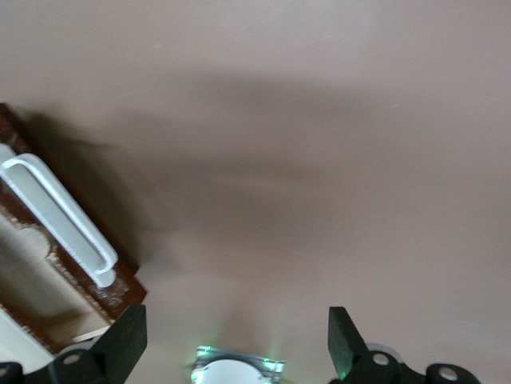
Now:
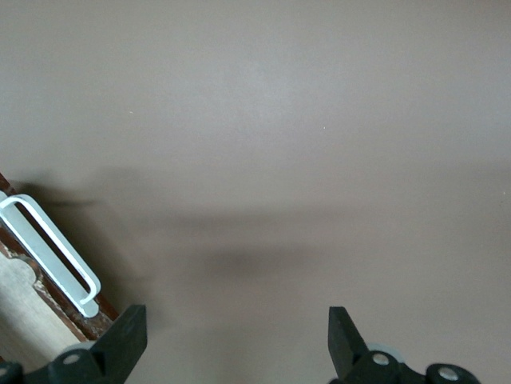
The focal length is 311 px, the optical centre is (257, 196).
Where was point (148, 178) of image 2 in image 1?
[172, 130]
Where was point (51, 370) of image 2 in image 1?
on the gripper
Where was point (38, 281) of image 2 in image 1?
[52, 253]
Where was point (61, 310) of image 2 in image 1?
[77, 283]
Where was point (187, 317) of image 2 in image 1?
[202, 270]
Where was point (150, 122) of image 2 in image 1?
[180, 61]
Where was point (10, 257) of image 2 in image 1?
[20, 228]
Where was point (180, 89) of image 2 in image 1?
[222, 23]
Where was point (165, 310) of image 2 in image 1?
[181, 260]
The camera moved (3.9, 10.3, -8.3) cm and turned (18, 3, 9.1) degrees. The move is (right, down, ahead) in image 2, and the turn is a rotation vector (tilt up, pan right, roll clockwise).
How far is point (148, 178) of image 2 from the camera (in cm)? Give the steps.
Same point in image 1: (172, 130)
Lens distortion: small
With the camera's turn undone = (172, 130) rotated by (-18, -3, -9.1) degrees = (153, 244)
Parallax in y = 244 − 178 = 66 px
Pixels from centre = 244 − 196 = 48 px
Depth = (focal length × move down − pixels from centre × move ahead) ÷ parallax = (311 × 10.3 − 48 × (-8.3)) ÷ 66 = (3203.3 − (-398.4)) ÷ 66 = 3601.7 ÷ 66 = 54.6 cm
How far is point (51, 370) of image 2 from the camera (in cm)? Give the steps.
Same point in image 1: it moves with the camera, so can't triangulate
Depth ≈ 9.8 cm
